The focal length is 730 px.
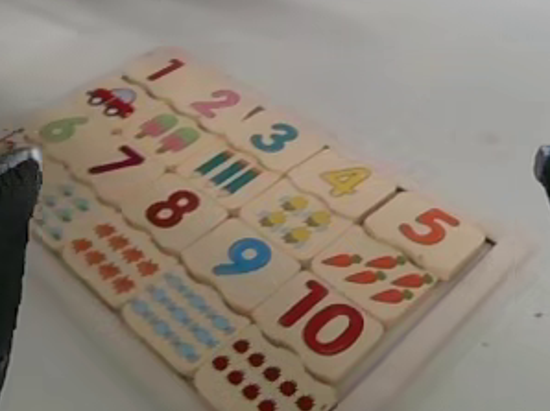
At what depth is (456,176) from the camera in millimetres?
290

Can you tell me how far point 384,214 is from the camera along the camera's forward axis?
272 millimetres

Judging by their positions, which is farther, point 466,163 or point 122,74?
point 122,74

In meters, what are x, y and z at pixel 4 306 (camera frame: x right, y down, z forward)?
(-0.033, 0.012, 0.087)

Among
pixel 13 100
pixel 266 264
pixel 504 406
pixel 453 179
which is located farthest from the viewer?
pixel 13 100

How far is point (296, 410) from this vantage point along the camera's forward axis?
0.711 ft

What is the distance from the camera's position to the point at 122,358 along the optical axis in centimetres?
23.2

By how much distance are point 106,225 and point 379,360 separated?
4.33 inches

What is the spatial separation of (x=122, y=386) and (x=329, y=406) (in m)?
0.063

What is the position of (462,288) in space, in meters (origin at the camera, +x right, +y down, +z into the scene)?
(0.062, 0.027, 0.250)

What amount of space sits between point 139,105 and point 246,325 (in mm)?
130

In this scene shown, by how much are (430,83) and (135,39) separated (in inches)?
5.96

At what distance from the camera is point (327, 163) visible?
29.2 cm

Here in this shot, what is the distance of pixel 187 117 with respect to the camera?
1.032 feet

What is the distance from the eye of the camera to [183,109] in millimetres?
317

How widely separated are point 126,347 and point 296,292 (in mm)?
58

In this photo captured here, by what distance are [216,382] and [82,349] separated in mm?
46

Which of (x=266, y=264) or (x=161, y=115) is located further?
(x=161, y=115)

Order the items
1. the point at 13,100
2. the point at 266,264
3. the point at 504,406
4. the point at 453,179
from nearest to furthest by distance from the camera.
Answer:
the point at 504,406 → the point at 266,264 → the point at 453,179 → the point at 13,100

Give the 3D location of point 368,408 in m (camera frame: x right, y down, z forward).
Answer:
(0.027, 0.059, 0.219)

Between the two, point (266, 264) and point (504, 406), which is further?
point (266, 264)

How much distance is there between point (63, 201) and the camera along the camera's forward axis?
0.279 meters

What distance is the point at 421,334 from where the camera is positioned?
23.6cm
